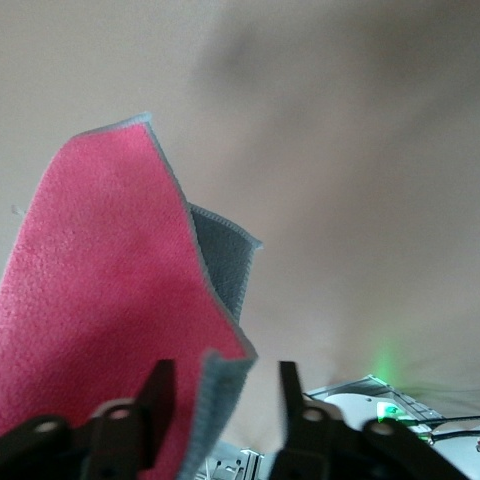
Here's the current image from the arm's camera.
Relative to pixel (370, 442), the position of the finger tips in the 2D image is higher.
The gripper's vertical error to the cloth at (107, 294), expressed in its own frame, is 36 millimeters up.
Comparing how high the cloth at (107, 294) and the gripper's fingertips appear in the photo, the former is higher.
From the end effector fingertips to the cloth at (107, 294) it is 65 millimeters.
